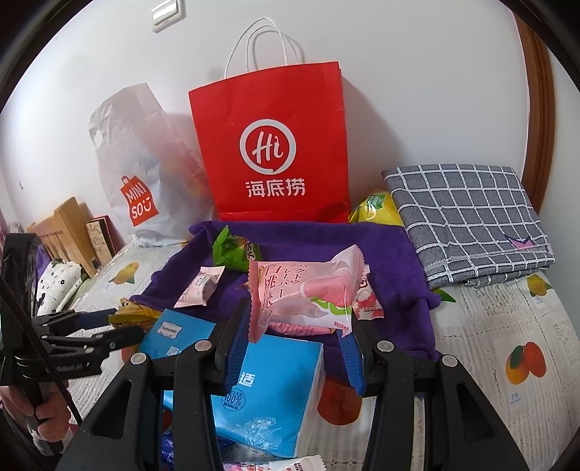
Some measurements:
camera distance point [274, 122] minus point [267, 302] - 0.168 m.
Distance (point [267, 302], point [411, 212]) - 0.274 m.
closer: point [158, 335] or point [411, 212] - Point [158, 335].
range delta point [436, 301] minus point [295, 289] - 0.083 m.
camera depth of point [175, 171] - 0.333 m.
